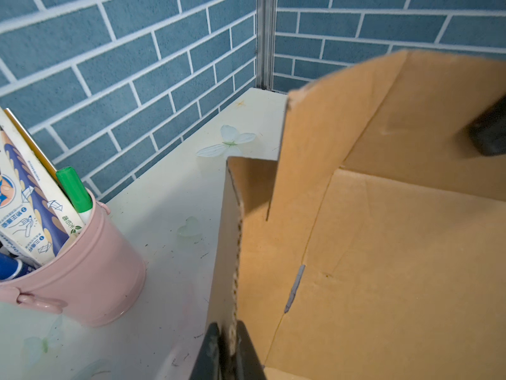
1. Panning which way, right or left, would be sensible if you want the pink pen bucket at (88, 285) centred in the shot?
left
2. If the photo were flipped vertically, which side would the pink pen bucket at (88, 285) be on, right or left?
left
